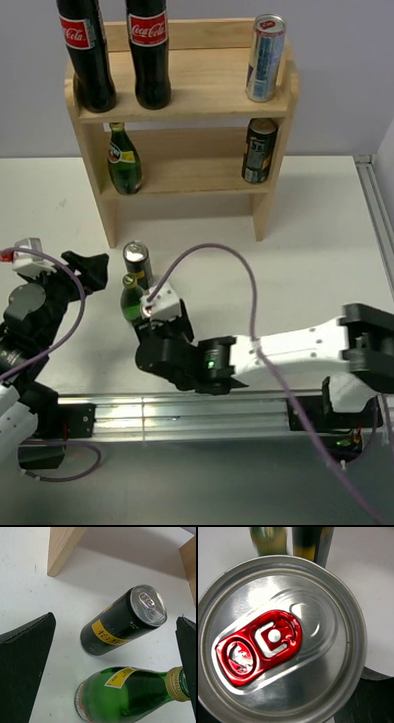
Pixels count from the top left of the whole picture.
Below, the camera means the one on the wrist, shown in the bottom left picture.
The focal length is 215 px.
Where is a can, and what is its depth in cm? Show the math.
Location: (122, 621)
Endpoints: (113, 603), (131, 641)
Span in the image = sqrt((131 - 113)^2 + (641 - 603)^2) = 42 px
Physical span ≈ 5.4 cm
Distance from the camera = focal length * physical span / span in the image = 215 * 5.4 / 42 = 27.6 cm
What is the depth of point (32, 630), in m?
0.114
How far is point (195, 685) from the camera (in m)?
0.109
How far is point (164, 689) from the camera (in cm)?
18.9
